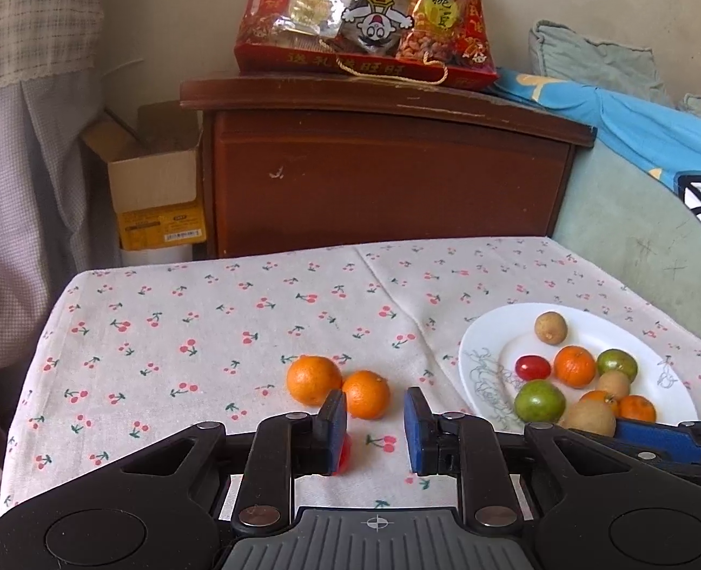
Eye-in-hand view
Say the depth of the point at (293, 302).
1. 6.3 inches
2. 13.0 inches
2

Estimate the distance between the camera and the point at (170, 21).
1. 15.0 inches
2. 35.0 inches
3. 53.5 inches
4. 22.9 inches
4

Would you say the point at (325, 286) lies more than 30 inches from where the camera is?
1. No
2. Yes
1

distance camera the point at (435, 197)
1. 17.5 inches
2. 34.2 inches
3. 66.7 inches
1

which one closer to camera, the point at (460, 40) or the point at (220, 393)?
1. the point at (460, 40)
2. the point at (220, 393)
2

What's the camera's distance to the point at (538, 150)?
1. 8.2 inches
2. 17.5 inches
2

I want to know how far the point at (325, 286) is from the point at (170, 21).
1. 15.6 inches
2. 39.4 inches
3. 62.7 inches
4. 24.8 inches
4

